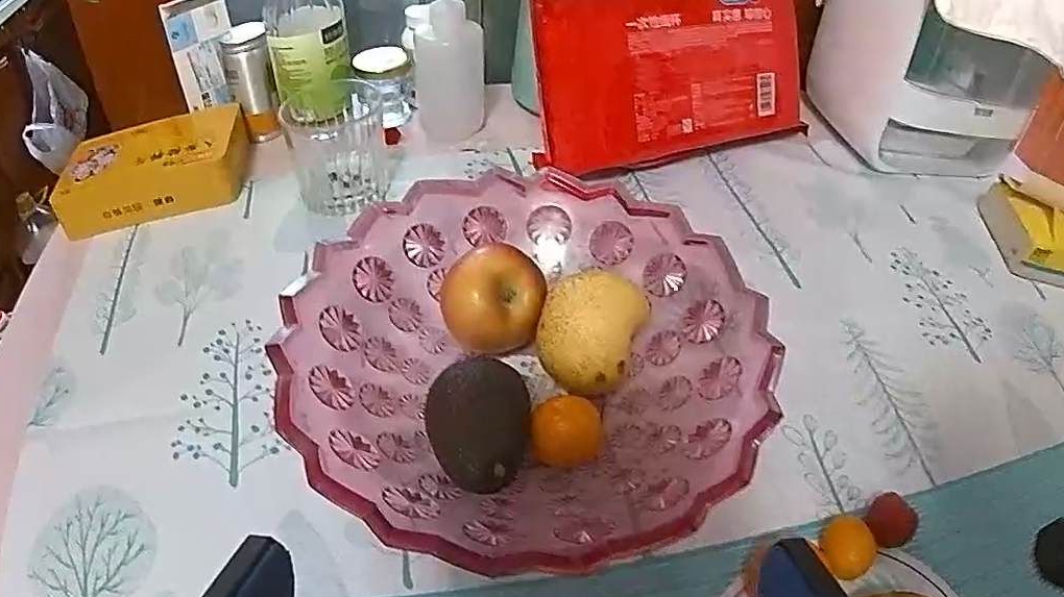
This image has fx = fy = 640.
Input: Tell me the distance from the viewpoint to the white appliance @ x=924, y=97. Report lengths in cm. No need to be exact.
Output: 47
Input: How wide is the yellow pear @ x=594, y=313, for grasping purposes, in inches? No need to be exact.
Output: 2
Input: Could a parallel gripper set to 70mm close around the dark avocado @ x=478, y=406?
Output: yes
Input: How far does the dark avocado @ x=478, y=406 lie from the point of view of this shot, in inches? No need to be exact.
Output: 13
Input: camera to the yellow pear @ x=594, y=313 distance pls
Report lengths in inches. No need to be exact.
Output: 14
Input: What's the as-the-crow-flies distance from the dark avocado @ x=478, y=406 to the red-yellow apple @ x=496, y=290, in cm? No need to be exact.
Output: 8
